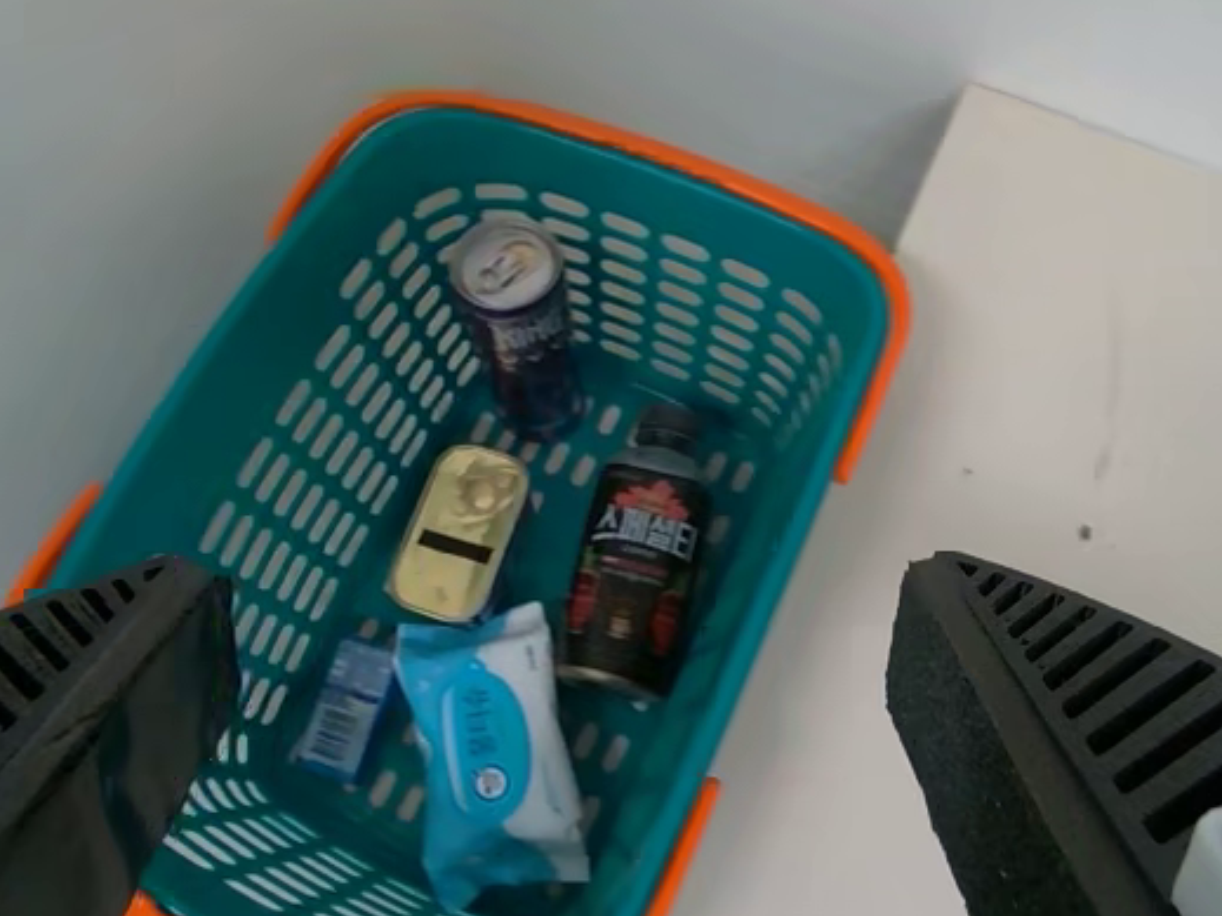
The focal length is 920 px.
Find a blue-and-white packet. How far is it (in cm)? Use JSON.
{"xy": [476, 684], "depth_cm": 47.5}
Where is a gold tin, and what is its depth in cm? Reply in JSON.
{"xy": [472, 502], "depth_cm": 51.6}
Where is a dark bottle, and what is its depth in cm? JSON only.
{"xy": [651, 512], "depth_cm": 48.9}
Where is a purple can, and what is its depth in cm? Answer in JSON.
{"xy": [509, 260], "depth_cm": 44.7}
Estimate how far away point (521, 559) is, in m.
0.547
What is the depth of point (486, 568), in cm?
50.4
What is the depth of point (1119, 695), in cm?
8.5
